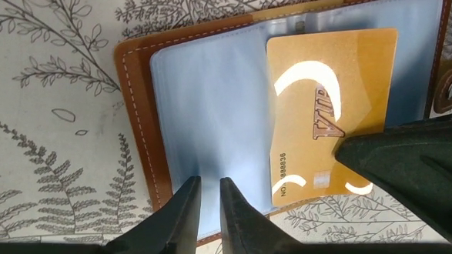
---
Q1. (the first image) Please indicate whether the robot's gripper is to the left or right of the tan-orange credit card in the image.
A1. Left

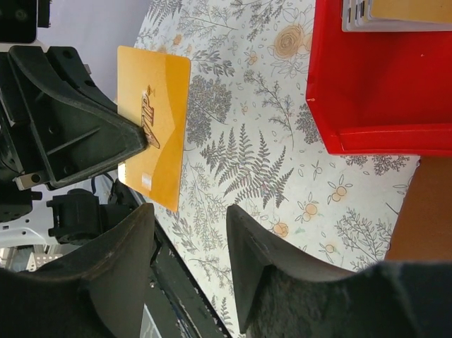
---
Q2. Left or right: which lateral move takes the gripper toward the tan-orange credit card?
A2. Left

